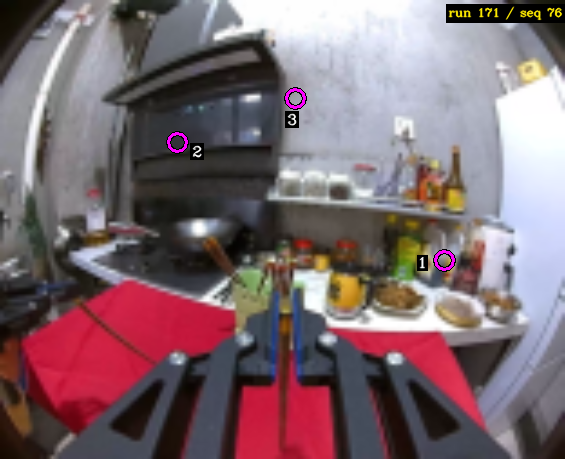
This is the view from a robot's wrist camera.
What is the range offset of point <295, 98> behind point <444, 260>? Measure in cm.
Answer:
10.3cm
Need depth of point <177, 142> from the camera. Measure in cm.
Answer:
89.1cm
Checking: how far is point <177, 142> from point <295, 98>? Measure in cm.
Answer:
59.0cm
